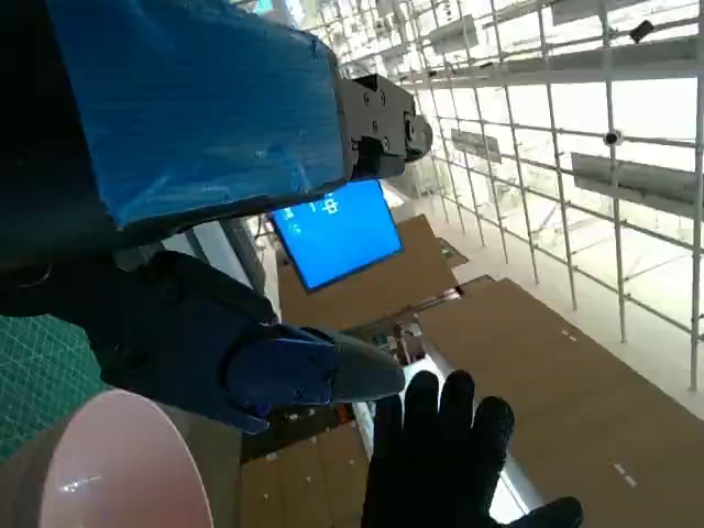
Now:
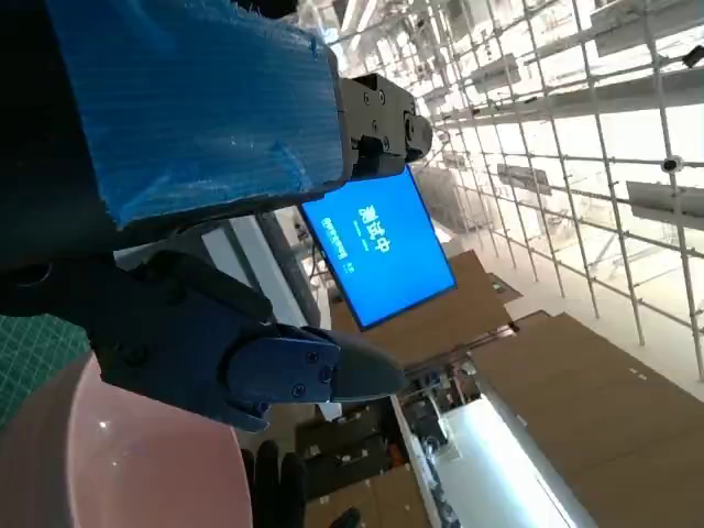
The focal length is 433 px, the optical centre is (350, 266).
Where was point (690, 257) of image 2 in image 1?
[622, 228]
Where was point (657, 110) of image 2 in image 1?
[604, 83]
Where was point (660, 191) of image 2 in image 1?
[601, 164]
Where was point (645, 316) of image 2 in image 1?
[579, 282]
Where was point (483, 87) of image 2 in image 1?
[441, 49]
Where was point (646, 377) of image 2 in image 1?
[576, 339]
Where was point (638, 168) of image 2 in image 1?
[582, 140]
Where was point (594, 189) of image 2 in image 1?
[541, 159]
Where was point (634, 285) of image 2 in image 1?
[571, 253]
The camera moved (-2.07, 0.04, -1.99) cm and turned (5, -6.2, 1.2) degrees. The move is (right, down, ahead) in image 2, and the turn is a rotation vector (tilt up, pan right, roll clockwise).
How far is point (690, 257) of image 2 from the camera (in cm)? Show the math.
Same point in image 1: (622, 228)
Lens distortion: small
Without the rotation = (622, 228) rotated by (-5, 6.2, -1.2) degrees = (690, 258)
Disparity in y = 258 − 257 = 1 px, too small to triangulate
Estimated depth ≈ 277.4 cm
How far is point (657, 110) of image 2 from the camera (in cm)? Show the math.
Same point in image 1: (604, 83)
Lens distortion: small
Without the rotation = (604, 83) rotated by (-5, 6.2, -1.2) degrees = (657, 109)
Disparity in y = 109 − 110 = -1 px, too small to triangulate
Estimated depth ≈ 250.5 cm
